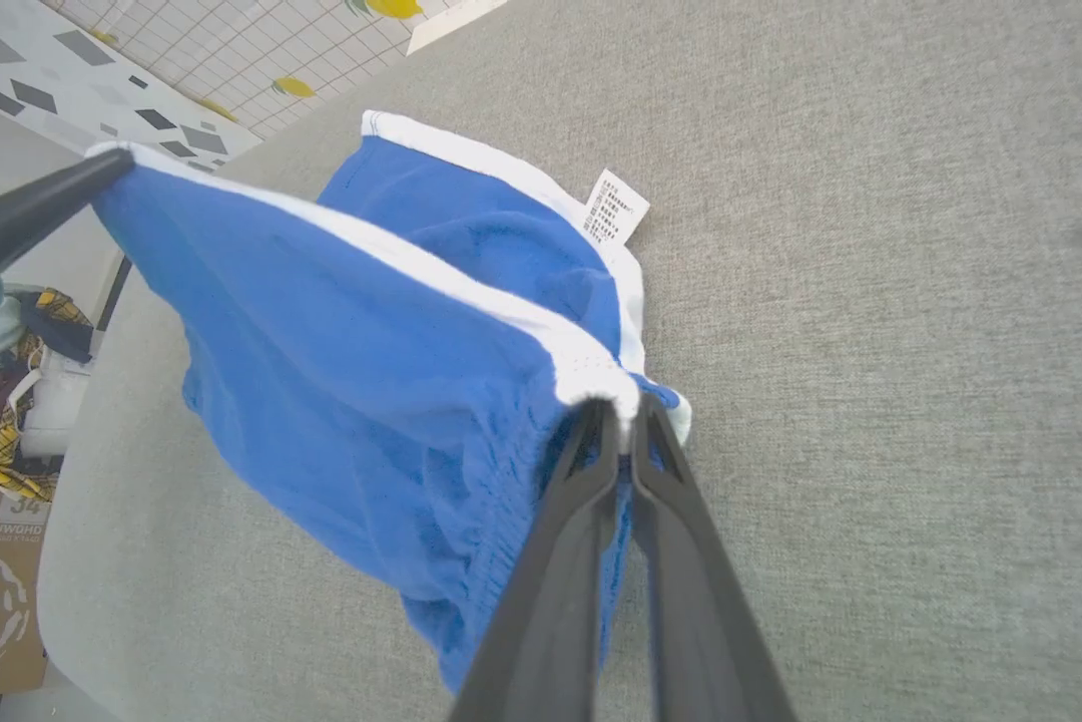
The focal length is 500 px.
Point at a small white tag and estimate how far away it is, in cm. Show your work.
Pixel: (616, 204)
Edges: (593, 239), (628, 186)
Span in pixels = sqrt((628 - 593)^2 + (239 - 186)^2) = 64 px
Actual span ≈ 2.5 cm
Distance = focal length * actual span / span in pixels = 500 * 2.5 / 64 = 19.5 cm
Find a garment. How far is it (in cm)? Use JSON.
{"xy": [411, 317], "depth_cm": 15.5}
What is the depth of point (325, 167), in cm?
35.0
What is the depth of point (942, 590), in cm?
12.4
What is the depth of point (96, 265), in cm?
155.0
